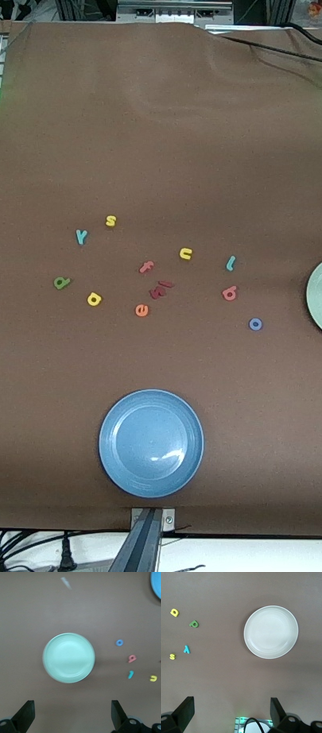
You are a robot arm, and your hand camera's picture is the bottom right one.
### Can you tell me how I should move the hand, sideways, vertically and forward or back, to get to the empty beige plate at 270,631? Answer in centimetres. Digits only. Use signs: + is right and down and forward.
[+12.4, -10.1, +34.5]

